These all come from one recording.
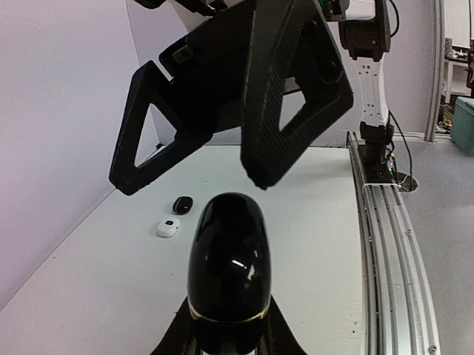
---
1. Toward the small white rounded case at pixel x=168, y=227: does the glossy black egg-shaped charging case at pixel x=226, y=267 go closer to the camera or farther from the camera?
farther
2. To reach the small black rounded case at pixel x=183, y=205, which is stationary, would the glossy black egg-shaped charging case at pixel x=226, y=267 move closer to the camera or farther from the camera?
farther
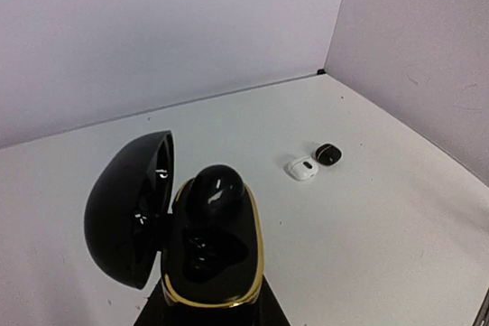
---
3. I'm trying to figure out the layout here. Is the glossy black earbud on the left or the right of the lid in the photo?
right
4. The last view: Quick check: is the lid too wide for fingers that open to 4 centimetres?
no
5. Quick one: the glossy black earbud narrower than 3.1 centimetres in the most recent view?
yes
